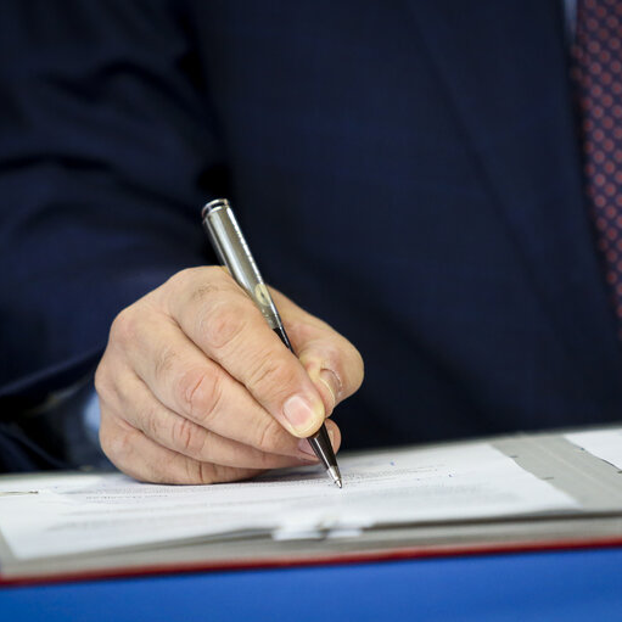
Query: How much distance separates the camera from the silver pen at [261, 298]? Roughly is fine.
Result: 49 centimetres
